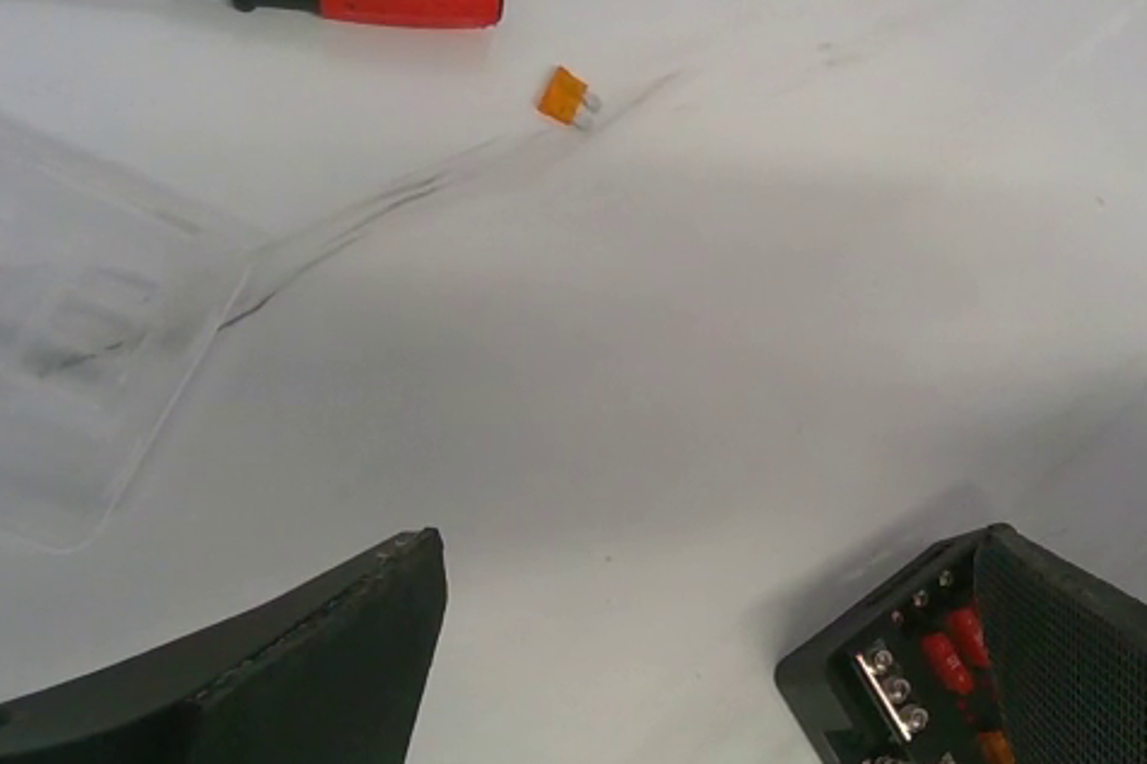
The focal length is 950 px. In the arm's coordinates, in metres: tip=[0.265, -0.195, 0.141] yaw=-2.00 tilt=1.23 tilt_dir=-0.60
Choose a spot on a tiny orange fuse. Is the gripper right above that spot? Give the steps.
Tiny orange fuse: at (572, 104)
Where the gripper would land: (491, 624)
Offset right in the picture ~ 0.015 m
Offset up in the picture ~ 0.173 m
Picture right, in the arm's axes = (cos(yaw), sin(yaw)) = (cos(-2.00), sin(-2.00)) = (-0.416, -0.909)
Picture up, in the arm's axes = (-sin(yaw), cos(yaw)) = (0.909, -0.416)
Move = offset right * picture right + offset up * picture up = 0.015 * (-0.416, -0.909) + 0.173 * (0.909, -0.416) = (0.151, -0.086) m
New position = tip + move = (0.265, -0.195) + (0.151, -0.086) = (0.416, -0.281) m
Length of the move = sqrt(0.151**2 + (-0.086)**2) = 0.174 m
Lined up (within 0.02 m)? 0.174 >= 0.02, so no
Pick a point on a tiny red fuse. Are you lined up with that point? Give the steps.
Tiny red fuse: at (940, 654)
Where the gripper would land: (491, 624)
Offset right in the picture ~ 0.128 m
Offset up in the picture ~ -0.008 m
Picture right, in the arm's axes = (cos(yaw), sin(yaw)) = (cos(-2.00), sin(-2.00)) = (-0.416, -0.909)
Picture up, in the arm's axes = (-sin(yaw), cos(yaw)) = (0.909, -0.416)
Move = offset right * picture right + offset up * picture up = 0.128 * (-0.416, -0.909) + (-0.008) * (0.909, -0.416) = (-0.061, -0.113) m
New position = tip + move = (0.265, -0.195) + (-0.061, -0.113) = (0.204, -0.308) m
Length of the move = sqrt((-0.061)**2 + (-0.113)**2) = 0.128 m
Lined up (within 0.02 m)? 0.128 >= 0.02, so no
